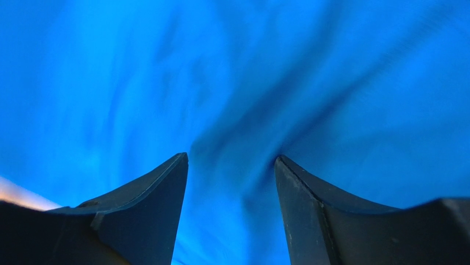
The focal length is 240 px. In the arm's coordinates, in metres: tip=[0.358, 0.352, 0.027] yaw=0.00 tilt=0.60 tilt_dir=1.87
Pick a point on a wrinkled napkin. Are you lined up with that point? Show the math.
Wrinkled napkin: pixel (248, 71)
Spot straight below the gripper: (233, 154)
Error right in the image ≈ 0.010 m
Error up in the image ≈ 0.053 m
Image right, in the arm's axes = (cos(yaw), sin(yaw)) = (cos(0.00), sin(0.00)) = (1.000, 0.000)
Image up, in the arm's axes = (-sin(yaw), cos(yaw)) = (0.000, 1.000)
Move = error right × image right + error up × image up = 0.010 × (1.000, 0.000) + 0.053 × (0.000, 1.000) = (0.010, 0.053) m
New position = tip + move = (0.358, 0.352) + (0.010, 0.053) = (0.368, 0.405) m
Length of the move = √(0.010² + 0.053²) = 0.054 m
Lined up (within 0.02 m)? 0.054 ≥ 0.02, so no
